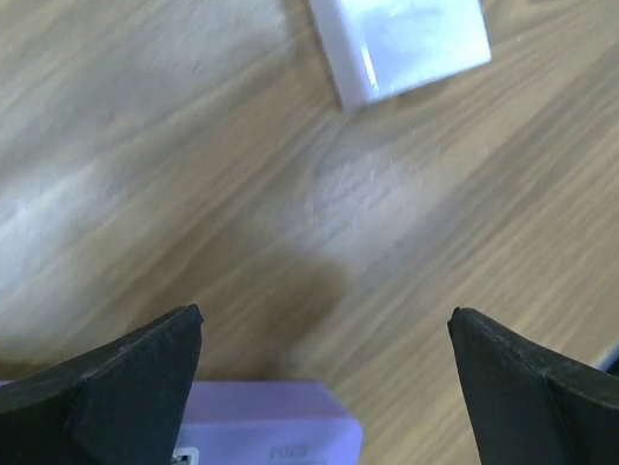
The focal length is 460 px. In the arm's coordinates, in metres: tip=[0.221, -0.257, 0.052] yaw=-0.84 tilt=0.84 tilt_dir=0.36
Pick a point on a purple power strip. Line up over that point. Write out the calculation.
Purple power strip: pixel (283, 464)
Where the gripper would land: (294, 294)
Error right in the picture ≈ -0.015 m
Error up in the picture ≈ -0.051 m
Picture right, in the arm's axes = (cos(yaw), sin(yaw)) = (cos(-0.84), sin(-0.84)) = (0.667, -0.745)
Picture up, in the arm's axes = (-sin(yaw), cos(yaw)) = (0.745, 0.667)
Move = error right * picture right + error up * picture up = -0.015 * (0.667, -0.745) + (-0.051) * (0.745, 0.667) = (-0.048, -0.023) m
New position = tip + move = (0.221, -0.257) + (-0.048, -0.023) = (0.173, -0.280) m
Length of the move = sqrt((-0.048)^2 + (-0.023)^2) = 0.053 m
Lined up to begin with (within 0.02 m)? 0.053 >= 0.02, so no
